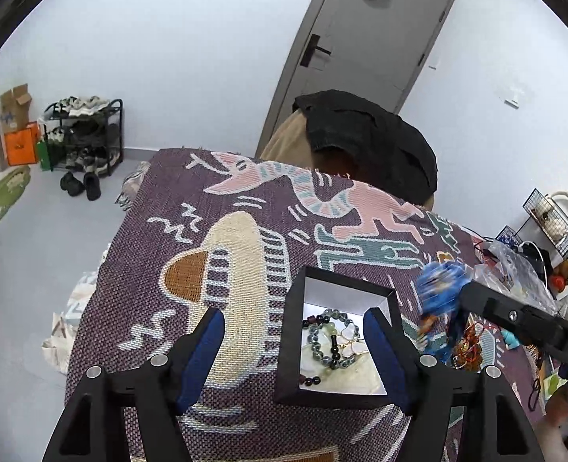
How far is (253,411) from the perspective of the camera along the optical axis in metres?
0.161

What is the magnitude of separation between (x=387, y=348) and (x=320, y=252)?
0.815ft

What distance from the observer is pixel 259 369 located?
192 mm

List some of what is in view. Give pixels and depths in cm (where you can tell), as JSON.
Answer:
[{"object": "black box", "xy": [290, 340], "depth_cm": 18.2}, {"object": "clear plastic bag", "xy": [516, 264]}, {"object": "black garment", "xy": [370, 137], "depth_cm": 61.1}, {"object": "blue ornament", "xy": [441, 288], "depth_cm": 13.4}]

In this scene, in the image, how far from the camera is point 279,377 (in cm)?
17.9

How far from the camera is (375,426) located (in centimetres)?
17.0

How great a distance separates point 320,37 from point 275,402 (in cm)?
168.6

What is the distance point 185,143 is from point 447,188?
5.592 ft

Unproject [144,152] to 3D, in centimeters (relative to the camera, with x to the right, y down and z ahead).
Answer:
(-103.5, -59.6, 153.6)

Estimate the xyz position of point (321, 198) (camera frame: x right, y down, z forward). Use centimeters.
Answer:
(6.7, -5.9, 43.2)

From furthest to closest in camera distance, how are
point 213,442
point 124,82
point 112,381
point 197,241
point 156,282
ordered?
point 124,82 → point 197,241 → point 156,282 → point 213,442 → point 112,381

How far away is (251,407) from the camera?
0.538 feet

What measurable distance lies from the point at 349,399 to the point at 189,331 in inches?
5.89

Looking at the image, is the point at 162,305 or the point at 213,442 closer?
the point at 213,442

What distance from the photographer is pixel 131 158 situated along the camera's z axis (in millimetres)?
1555

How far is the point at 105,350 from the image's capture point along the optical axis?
0.478 ft

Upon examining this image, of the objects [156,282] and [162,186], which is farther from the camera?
[162,186]

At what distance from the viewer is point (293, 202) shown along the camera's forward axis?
398 millimetres
